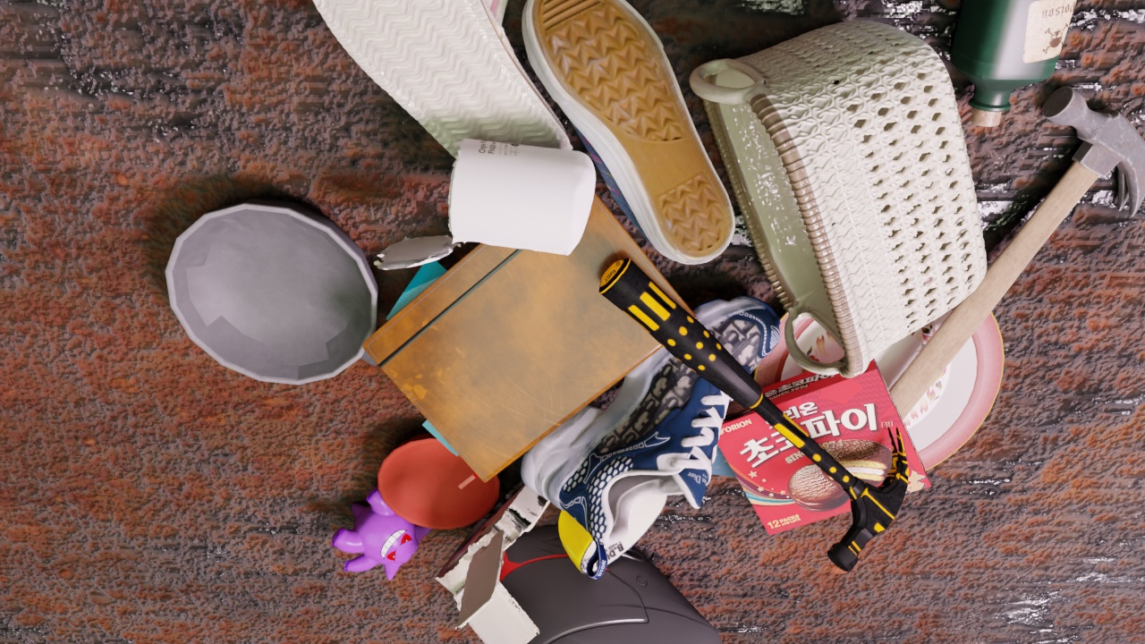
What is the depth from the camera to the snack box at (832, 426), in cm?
74.8
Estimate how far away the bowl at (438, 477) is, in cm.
83.6
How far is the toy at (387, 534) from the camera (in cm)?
86.7
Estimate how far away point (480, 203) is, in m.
0.574
